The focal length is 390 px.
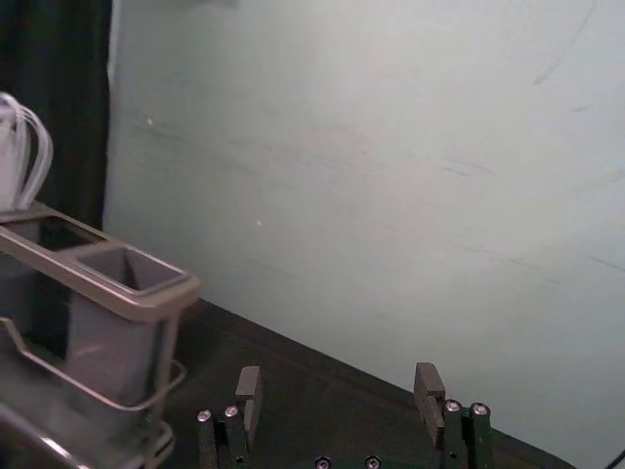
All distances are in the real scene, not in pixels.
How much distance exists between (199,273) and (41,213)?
63.6cm

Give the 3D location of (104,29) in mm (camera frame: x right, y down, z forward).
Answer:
(-452, -449, 832)

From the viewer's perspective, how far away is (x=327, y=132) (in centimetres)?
76.0

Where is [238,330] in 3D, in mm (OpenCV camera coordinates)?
(-98, 128, 515)

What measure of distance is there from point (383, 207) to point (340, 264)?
0.151m

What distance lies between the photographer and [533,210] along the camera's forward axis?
67.6 cm

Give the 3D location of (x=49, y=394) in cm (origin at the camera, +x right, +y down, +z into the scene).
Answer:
(-22.8, 13.8, 33.0)

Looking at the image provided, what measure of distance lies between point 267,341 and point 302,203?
14.44 inches

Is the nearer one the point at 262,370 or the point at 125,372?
the point at 125,372

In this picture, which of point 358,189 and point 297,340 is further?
point 297,340

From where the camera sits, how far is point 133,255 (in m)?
0.288

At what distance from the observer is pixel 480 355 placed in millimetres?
760

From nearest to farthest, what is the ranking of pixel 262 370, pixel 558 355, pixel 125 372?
pixel 125 372, pixel 262 370, pixel 558 355

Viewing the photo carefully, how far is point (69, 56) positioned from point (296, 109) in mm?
502

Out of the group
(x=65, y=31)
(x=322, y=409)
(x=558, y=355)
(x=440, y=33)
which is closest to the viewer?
(x=322, y=409)

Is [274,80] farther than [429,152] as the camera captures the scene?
Yes

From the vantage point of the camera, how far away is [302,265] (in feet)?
2.758

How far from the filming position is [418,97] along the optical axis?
693 mm

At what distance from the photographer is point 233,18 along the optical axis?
0.765 meters

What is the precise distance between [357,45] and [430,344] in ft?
1.976

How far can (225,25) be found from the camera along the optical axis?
775mm

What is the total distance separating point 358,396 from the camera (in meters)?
0.457

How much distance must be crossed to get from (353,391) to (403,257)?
36.3 centimetres
